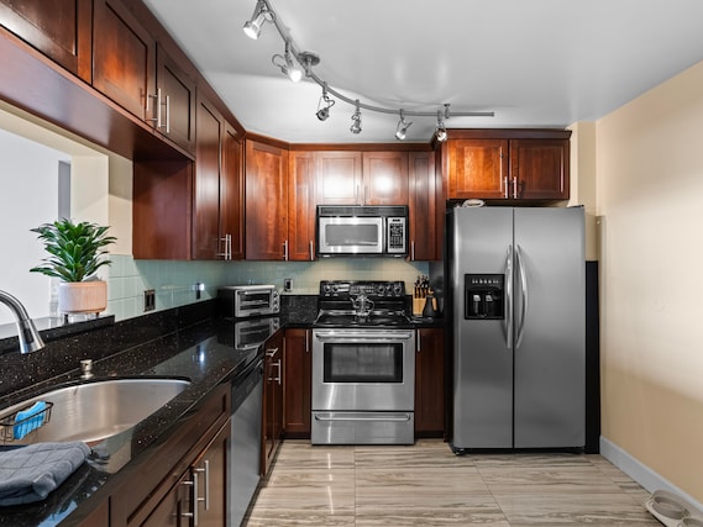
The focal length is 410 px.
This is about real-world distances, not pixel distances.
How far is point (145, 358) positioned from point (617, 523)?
2544 mm

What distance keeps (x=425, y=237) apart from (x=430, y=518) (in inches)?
77.2

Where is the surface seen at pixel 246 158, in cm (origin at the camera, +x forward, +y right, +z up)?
(319, -80, 80)

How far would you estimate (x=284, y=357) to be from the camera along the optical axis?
10.1ft

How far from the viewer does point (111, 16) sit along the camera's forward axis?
145 centimetres

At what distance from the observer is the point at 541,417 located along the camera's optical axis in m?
2.85

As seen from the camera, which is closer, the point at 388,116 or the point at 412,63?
the point at 412,63

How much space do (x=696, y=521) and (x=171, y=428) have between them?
2534 millimetres

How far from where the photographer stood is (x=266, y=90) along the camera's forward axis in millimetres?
2429

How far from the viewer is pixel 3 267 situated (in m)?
1.71

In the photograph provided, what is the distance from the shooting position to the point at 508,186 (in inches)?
121

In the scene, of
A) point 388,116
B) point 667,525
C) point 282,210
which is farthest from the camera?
point 282,210

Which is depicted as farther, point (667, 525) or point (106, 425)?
point (667, 525)

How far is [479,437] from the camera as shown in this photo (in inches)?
112

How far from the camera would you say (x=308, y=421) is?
10.2 feet

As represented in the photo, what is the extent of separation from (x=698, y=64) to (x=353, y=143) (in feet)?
7.21

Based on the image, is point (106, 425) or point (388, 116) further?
point (388, 116)

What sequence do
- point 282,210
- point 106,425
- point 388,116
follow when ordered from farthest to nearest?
point 282,210
point 388,116
point 106,425

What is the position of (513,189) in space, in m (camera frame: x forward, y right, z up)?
(3.06, 1.22, 0.56)

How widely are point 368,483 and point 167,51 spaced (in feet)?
8.47

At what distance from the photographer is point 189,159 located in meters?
2.19

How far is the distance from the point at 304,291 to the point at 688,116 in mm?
2948

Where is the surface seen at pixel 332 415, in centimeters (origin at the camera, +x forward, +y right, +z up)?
(305, -13, -112)
